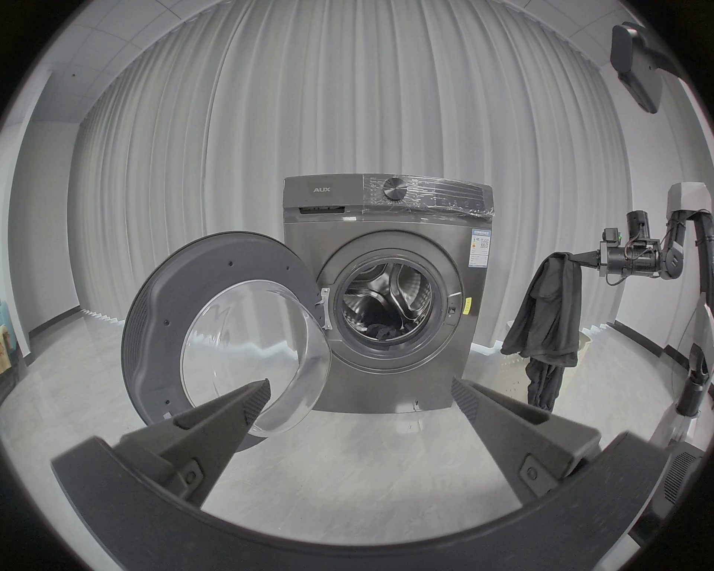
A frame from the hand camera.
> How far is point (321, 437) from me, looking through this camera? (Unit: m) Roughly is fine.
Approximately 0.59 metres
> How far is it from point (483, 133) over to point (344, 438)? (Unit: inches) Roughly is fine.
Approximately 59 inches
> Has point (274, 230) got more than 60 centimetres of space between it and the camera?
Yep
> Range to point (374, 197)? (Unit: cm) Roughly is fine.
Approximately 46 centimetres
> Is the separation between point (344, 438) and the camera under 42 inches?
Yep
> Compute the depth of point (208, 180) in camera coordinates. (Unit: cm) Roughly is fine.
Approximately 80 centimetres
